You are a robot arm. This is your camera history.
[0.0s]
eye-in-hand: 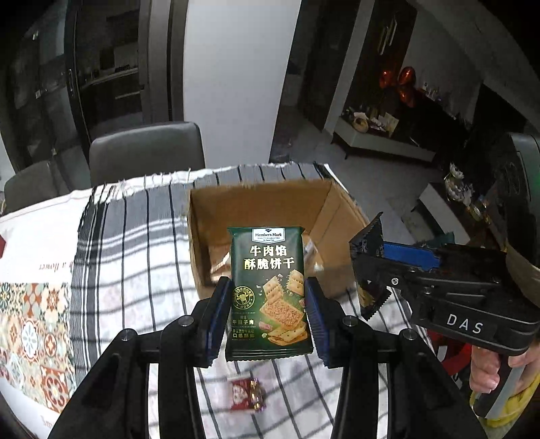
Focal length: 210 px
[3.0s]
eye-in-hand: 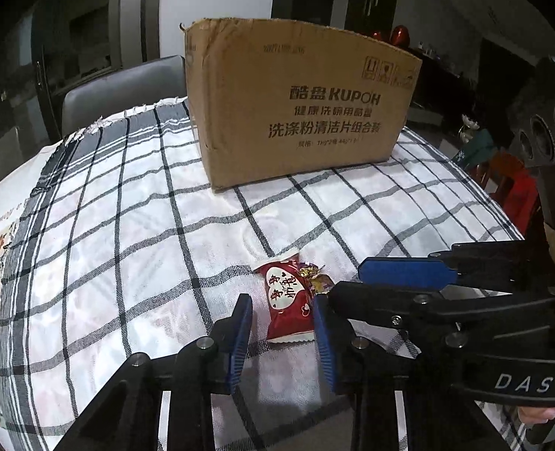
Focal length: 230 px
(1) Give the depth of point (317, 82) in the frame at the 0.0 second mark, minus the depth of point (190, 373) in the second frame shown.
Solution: 91.6 in.
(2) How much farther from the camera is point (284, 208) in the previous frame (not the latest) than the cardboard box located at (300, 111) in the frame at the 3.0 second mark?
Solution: 6.5 in.
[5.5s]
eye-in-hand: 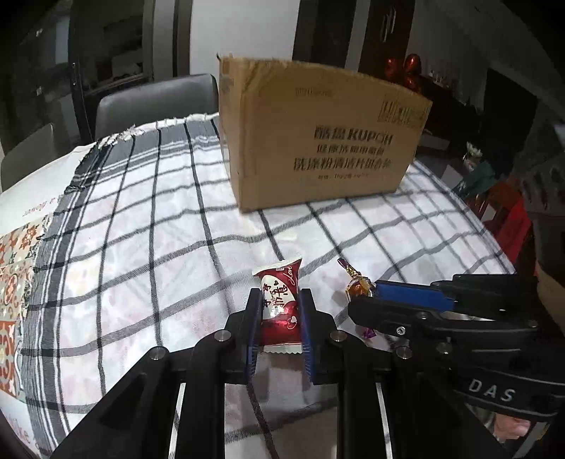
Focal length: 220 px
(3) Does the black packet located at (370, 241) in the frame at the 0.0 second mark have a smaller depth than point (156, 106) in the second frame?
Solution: Yep.
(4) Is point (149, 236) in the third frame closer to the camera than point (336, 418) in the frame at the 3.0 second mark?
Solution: Nope.
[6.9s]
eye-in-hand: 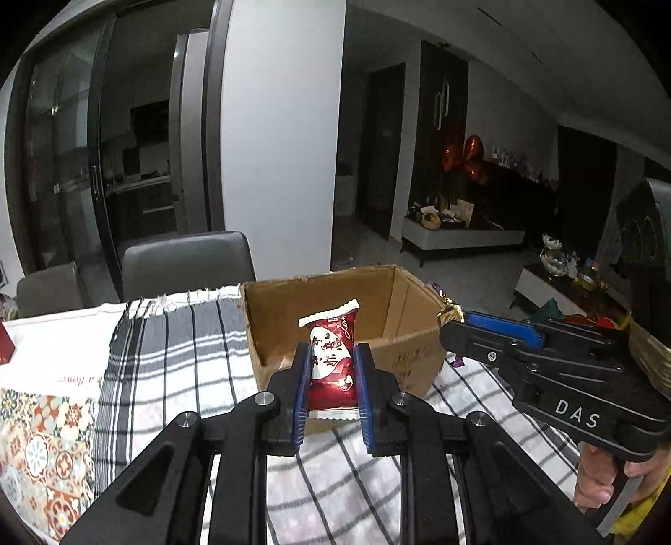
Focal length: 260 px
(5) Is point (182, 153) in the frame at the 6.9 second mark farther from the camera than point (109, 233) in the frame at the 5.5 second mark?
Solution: Yep.
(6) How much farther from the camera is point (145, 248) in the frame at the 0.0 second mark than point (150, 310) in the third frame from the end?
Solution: 9.2 in.
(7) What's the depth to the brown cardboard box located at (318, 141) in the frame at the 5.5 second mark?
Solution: 7.3 in.
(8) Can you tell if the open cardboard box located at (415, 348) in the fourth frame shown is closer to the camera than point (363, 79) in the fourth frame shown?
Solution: Yep.
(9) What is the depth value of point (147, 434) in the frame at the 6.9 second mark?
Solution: 9.7 in.
